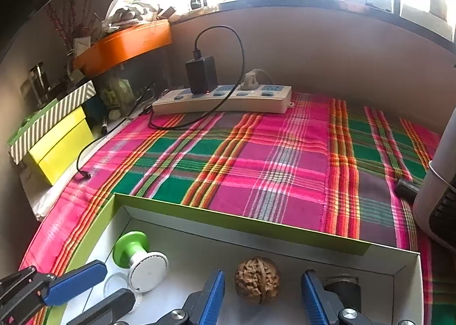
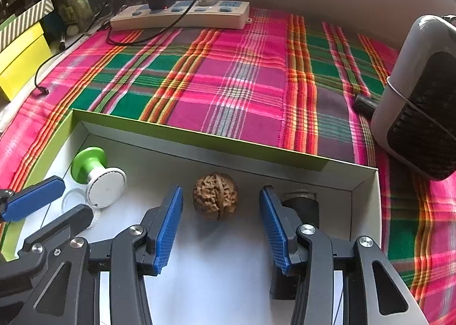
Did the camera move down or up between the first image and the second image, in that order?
Down.
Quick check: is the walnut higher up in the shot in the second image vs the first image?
Yes.
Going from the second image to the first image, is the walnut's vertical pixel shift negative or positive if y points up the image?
Negative.
